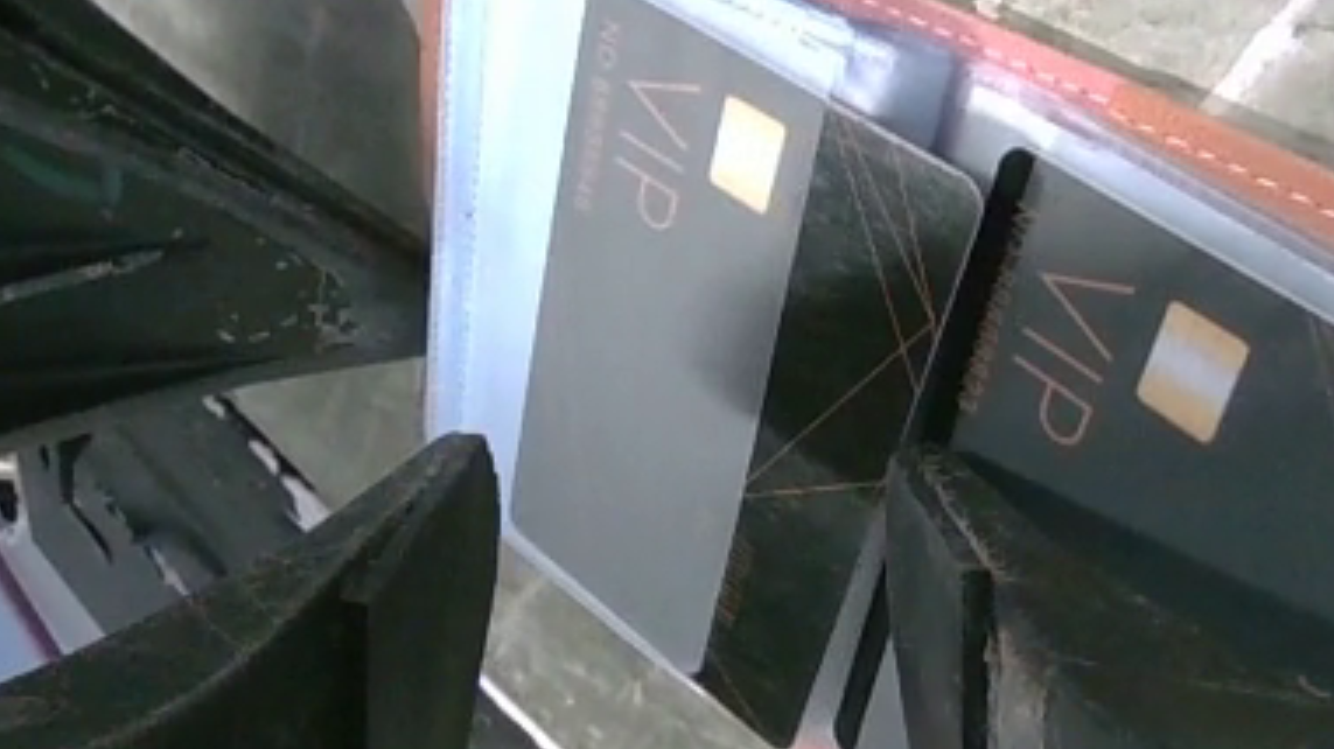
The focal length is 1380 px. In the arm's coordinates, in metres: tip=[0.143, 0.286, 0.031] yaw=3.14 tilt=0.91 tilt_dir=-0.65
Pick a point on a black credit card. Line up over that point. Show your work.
Black credit card: at (1314, 495)
Spot straight below the gripper: (791, 422)
Error right in the image ≈ 0.058 m
Error up in the image ≈ 0.012 m (as if seen from straight overhead; perspective puts the point's pixel below the landing spot)
Image right, in the arm's axes = (cos(yaw), sin(yaw)) = (cos(3.14), sin(3.14)) = (-1.000, 0.002)
Image up, in the arm's axes = (-sin(yaw), cos(yaw)) = (-0.002, -1.000)
Move = error right × image right + error up × image up = 0.058 × (-1.000, 0.002) + 0.012 × (-0.002, -1.000) = (-0.058, -0.012) m
Target = tip + move = (0.143, 0.286) + (-0.058, -0.012) = (0.085, 0.274) m
Distance to move = √((-0.058)² + (-0.012)²) = 0.059 m
Lined up before moving (within 0.02 m)? 0.059 ≥ 0.02, so no
